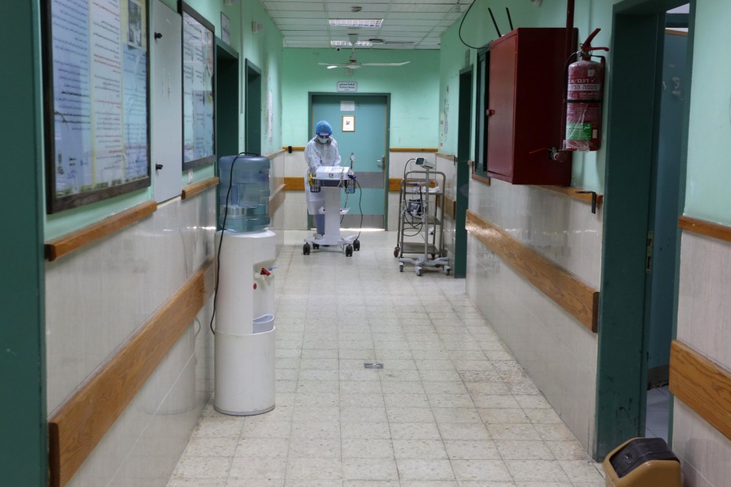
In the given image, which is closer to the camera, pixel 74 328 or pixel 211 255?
pixel 74 328

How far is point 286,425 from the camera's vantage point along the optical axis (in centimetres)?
439

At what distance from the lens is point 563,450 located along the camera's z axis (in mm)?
4100

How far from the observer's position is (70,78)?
2204mm

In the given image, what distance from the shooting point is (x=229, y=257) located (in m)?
4.35

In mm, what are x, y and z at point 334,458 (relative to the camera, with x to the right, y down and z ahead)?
(-154, 1075, 3965)

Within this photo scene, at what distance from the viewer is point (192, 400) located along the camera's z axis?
4218 mm

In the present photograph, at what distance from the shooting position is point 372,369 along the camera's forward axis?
5463 mm

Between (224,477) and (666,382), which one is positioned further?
(666,382)

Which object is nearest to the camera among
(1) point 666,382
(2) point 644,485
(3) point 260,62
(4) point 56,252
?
(4) point 56,252

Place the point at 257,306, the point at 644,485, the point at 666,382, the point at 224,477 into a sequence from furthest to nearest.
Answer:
the point at 666,382 → the point at 257,306 → the point at 224,477 → the point at 644,485

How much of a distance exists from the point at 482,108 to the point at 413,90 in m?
6.20

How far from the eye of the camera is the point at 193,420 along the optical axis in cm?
427

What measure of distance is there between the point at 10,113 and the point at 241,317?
265 centimetres

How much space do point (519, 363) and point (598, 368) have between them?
1.77 m

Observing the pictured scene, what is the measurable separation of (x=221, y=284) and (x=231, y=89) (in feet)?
7.43

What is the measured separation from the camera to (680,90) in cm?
534

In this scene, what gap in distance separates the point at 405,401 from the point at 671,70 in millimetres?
2803

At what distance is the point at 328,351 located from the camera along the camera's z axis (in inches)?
233

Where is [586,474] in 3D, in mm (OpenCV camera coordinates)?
(1061, 1107, 3813)

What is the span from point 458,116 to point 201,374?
514cm

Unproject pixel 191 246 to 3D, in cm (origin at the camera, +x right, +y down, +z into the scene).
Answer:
(-90, 2, 411)
